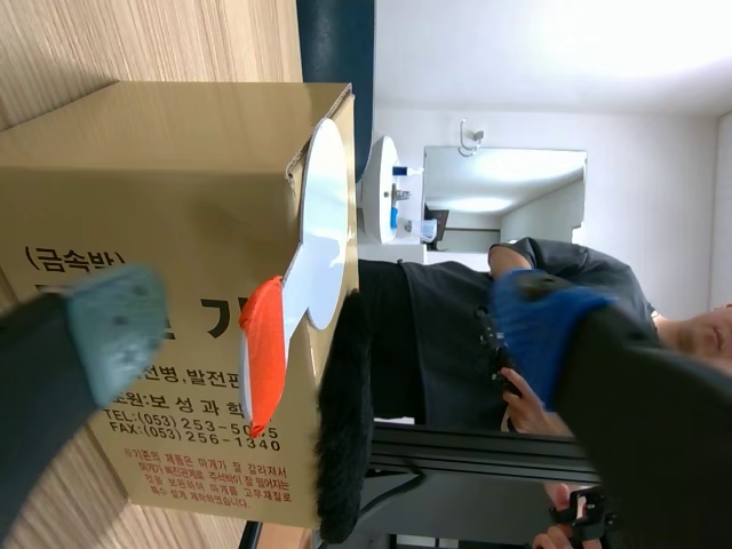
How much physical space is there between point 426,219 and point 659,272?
1.343 meters

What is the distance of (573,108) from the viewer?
7.914 ft

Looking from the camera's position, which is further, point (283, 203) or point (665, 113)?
point (665, 113)

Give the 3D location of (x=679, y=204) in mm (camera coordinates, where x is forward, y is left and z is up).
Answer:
(2386, -1655, 362)

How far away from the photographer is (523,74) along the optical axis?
211.7 centimetres

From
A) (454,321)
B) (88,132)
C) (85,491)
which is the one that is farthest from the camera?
(454,321)

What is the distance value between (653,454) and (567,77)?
94.38 inches

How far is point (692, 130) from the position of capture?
7.771ft

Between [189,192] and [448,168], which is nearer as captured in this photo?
[189,192]

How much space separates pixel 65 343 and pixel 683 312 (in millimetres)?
2894

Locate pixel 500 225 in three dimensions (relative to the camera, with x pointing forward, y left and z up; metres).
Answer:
(3.057, -0.868, 0.310)

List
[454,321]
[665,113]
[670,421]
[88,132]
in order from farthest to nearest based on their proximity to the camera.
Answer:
[665,113], [454,321], [88,132], [670,421]

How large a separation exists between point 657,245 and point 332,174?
2746 millimetres

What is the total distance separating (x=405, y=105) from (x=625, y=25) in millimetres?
1191

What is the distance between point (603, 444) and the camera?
0.079 m

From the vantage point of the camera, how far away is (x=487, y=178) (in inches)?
109.79

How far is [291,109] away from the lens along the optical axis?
0.158m

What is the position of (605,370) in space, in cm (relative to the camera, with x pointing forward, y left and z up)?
(8.0, -4.2, -1.8)

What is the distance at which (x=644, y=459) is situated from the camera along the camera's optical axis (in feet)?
0.231

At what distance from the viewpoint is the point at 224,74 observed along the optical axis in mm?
299

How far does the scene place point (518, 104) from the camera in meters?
2.422

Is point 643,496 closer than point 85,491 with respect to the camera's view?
Yes

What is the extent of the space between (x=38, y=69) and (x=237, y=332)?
118 millimetres
